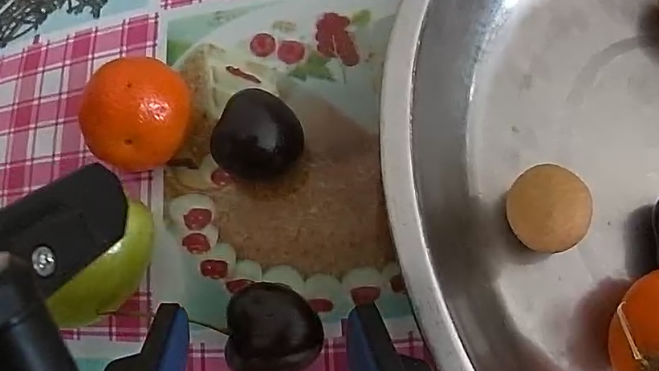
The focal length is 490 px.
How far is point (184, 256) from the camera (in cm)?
15.7
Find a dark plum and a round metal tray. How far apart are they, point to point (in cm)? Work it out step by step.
Dark plum: at (275, 329), depth ≈ 12.3 cm
Round metal tray: at (534, 46), depth ≈ 14.8 cm
Difference across the image ≈ 12.6 cm
Depth difference = 14.8 − 12.3 = 2.5 cm
Total distance = √(difference across the image² + depth difference²) = √(12.6² + 2.5²) = 12.8 cm
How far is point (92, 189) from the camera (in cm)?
9.8
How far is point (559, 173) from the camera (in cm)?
12.1
